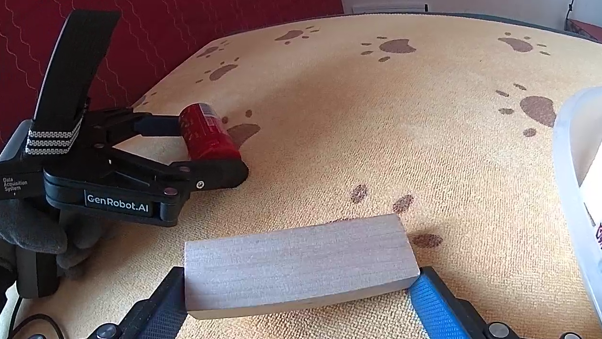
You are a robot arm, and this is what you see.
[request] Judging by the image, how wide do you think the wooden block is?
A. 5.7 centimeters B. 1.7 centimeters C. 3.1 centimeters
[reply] C
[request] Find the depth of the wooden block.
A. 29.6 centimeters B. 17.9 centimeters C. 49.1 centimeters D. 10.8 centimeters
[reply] D
